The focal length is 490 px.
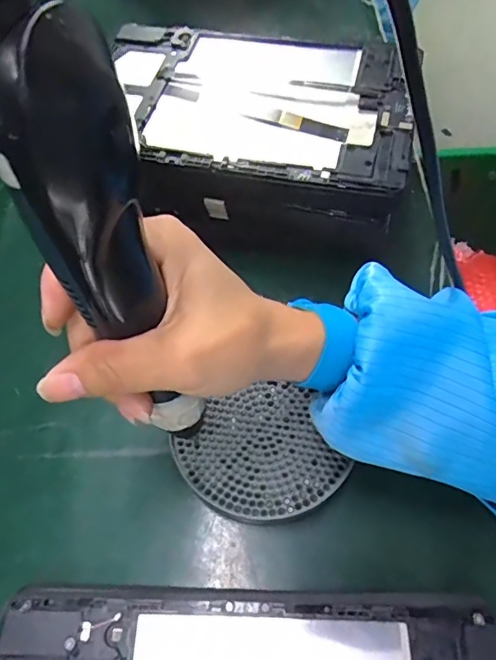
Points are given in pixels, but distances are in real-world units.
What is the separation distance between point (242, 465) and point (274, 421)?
0.034m

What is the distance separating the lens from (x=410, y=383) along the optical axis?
234 millimetres

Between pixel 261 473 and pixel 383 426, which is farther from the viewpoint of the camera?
pixel 261 473

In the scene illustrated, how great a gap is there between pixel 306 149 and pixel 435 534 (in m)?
0.263

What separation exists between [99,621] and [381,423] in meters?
0.170

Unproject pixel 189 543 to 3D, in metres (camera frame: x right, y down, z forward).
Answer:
(-0.034, 0.124, 0.284)

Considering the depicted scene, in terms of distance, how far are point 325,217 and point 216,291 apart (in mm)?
156

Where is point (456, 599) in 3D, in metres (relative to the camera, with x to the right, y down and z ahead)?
(0.104, 0.135, 0.245)

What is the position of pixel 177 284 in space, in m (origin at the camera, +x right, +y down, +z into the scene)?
(-0.029, -0.019, 0.199)

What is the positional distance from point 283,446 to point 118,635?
13.0cm

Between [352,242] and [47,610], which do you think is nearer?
[47,610]

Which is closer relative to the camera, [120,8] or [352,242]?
[352,242]

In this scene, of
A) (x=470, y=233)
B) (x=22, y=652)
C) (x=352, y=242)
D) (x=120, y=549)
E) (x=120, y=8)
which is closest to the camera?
(x=22, y=652)

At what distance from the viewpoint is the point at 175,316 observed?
19.6cm

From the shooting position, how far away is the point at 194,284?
20.3cm

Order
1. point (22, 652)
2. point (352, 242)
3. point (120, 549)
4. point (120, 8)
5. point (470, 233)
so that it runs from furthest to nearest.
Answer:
point (470, 233) → point (120, 8) → point (352, 242) → point (120, 549) → point (22, 652)

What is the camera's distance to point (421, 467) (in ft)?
0.800

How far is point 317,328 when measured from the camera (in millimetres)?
234

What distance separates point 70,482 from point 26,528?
0.034 m

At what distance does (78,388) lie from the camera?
0.629 feet

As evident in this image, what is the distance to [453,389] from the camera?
0.232 meters

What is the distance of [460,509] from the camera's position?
285 millimetres

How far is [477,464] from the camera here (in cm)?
24.2
